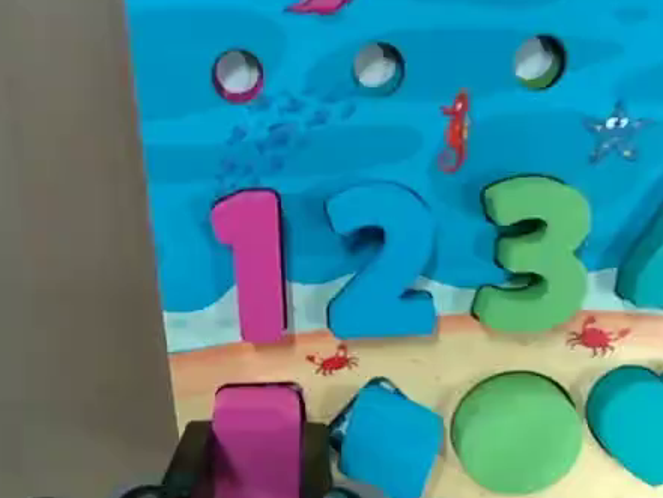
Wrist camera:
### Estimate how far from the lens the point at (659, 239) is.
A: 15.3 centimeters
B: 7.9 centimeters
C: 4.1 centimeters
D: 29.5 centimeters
A: 15.3 centimeters

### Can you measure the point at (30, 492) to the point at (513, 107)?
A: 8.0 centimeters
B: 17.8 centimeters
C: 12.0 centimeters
B: 17.8 centimeters

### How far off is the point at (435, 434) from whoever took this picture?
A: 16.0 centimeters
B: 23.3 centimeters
A: 16.0 centimeters

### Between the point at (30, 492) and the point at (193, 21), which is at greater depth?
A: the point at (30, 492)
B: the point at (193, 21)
A: the point at (30, 492)

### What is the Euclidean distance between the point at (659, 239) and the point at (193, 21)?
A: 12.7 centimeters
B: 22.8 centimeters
A: 12.7 centimeters

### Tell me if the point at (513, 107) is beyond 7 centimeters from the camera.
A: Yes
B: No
A: Yes

